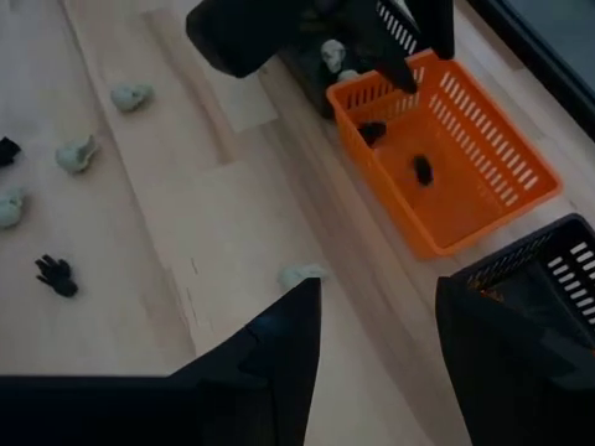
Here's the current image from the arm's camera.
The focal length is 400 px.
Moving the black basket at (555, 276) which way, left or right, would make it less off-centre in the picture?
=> left
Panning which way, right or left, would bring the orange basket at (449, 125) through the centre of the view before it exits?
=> right
